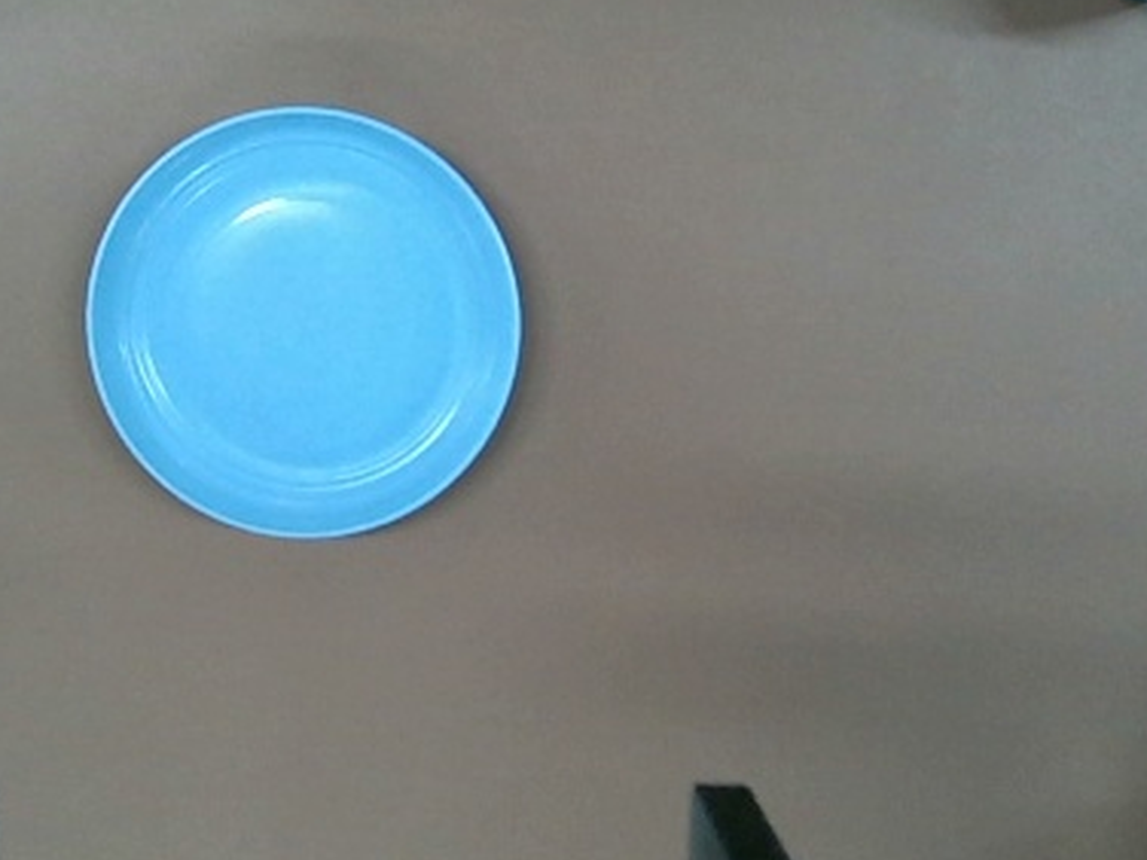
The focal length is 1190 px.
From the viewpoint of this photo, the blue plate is 56 cm away.
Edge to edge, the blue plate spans 20 cm.
